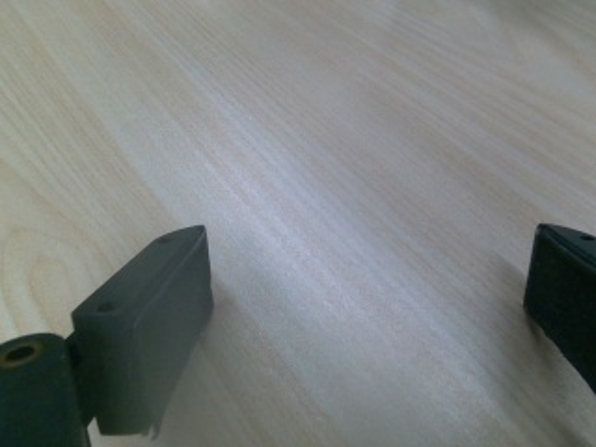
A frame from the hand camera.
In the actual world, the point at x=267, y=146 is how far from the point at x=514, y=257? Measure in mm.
About 81 mm.

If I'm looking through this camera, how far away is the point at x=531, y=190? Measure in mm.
It's about 114 mm away.

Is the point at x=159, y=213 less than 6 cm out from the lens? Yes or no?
no

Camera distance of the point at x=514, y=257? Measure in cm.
10.5 cm.

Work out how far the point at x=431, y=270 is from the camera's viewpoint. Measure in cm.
Looks like 10.6 cm.

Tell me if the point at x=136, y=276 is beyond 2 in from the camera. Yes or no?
yes

